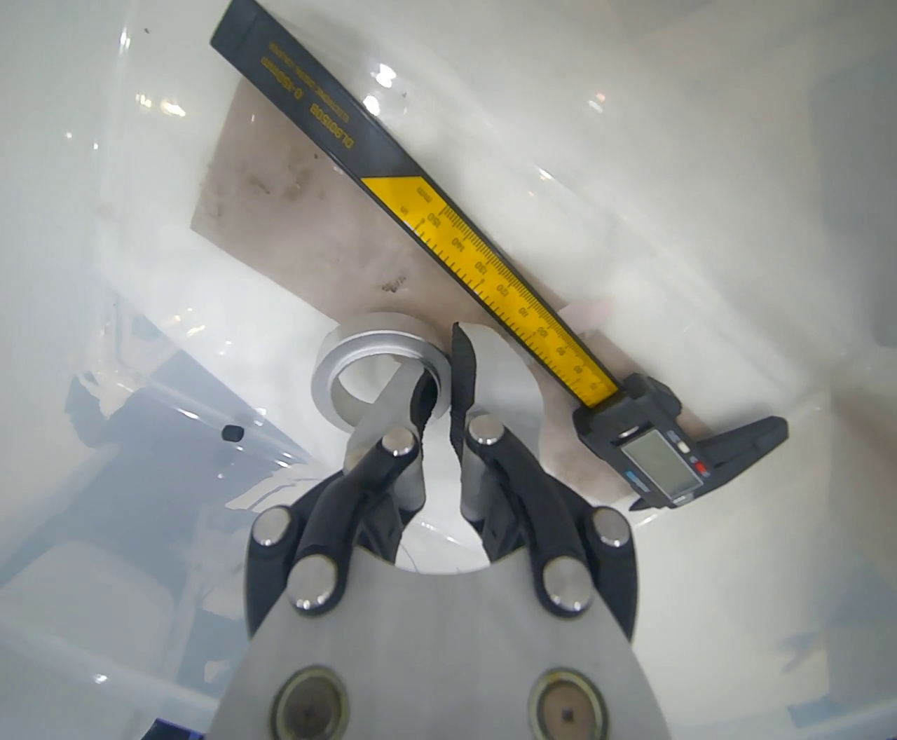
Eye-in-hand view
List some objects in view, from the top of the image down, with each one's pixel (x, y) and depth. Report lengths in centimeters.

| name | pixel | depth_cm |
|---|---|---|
| brown rectangular sheet | [270, 198] | 10.1 |
| black digital caliper | [631, 425] | 11.6 |
| small black object | [635, 431] | 11.8 |
| small black object | [230, 433] | 15.3 |

